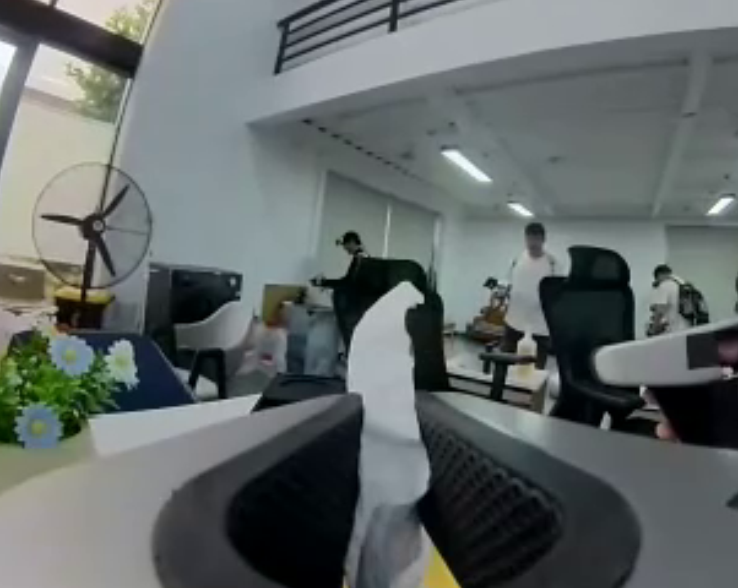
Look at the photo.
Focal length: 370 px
How far into the scene is the surface at 496,11, counting from the camera?
5.9 ft

Which one is closer to the lens, the surface at 221,373 or the surface at 675,182, in this image?
the surface at 221,373

I'm trying to figure out if the surface at 570,361 or the surface at 641,287 is closer to the camera. Which?
the surface at 570,361

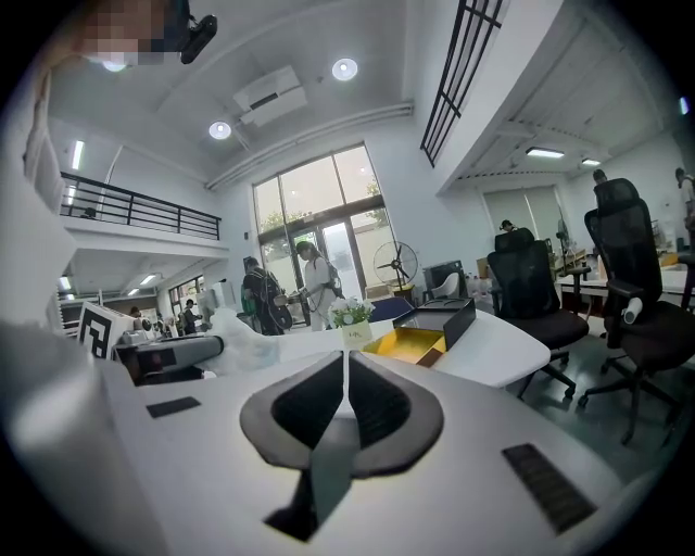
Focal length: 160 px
How far into the scene is the surface at 393,248, counting from the camera?
9.7 ft

Which one is closer to the lens, the surface at 458,310 or the surface at 219,194, in this image?
the surface at 458,310

I'm trying to figure out if the surface at 406,198 or the surface at 344,308 is closer to the camera. Which?
the surface at 344,308

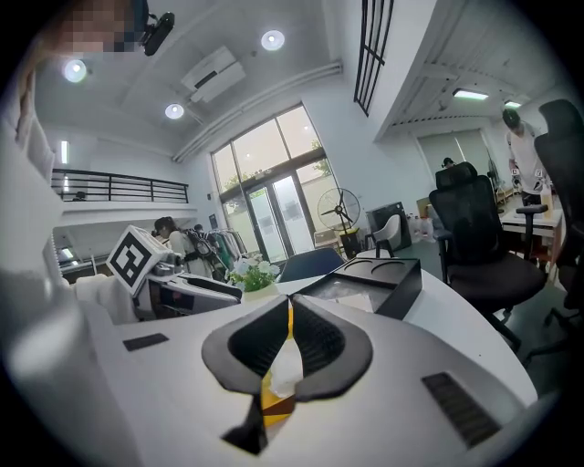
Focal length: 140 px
How far into the scene is the surface at 400,204, counting from the camera?
6.8 ft

Which one is closer to the lens, the surface at 324,140 or the surface at 225,193, in this image?
the surface at 324,140

I'm trying to figure out if the surface at 305,136 or the surface at 386,147 is closer to the camera. Which?
the surface at 386,147

